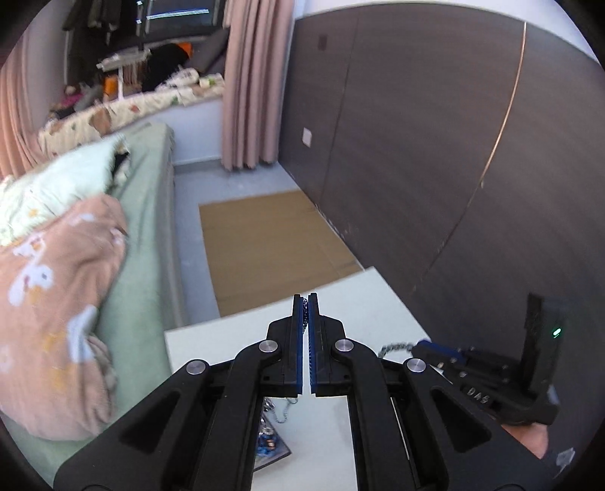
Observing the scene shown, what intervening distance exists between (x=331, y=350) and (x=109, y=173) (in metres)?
0.842

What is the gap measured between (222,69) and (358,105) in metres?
1.085

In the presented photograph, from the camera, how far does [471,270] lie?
1.917 feet

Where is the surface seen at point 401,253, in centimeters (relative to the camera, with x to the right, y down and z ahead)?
(39.0, 4.3, 86.3)

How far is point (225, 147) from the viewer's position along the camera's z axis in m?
1.427

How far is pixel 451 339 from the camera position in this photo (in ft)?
2.211

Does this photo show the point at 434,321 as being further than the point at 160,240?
Yes

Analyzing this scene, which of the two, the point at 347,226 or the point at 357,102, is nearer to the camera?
the point at 357,102

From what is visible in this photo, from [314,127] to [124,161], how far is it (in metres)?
1.008

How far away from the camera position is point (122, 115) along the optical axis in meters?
1.007

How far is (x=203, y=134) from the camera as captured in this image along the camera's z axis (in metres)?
1.419

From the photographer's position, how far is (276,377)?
6.8 cm

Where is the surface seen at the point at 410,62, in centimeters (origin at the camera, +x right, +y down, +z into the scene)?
(37.9, -63.0, 56.7)

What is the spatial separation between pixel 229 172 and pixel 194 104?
1.915 ft

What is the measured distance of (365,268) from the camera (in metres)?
1.092

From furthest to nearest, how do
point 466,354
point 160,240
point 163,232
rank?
point 163,232 → point 160,240 → point 466,354

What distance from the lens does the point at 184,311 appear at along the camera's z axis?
62.5 centimetres

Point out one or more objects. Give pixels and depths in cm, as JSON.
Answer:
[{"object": "green sheet", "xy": [151, 234], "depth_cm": 50.9}, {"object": "white counter", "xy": [363, 302], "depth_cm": 43.4}]
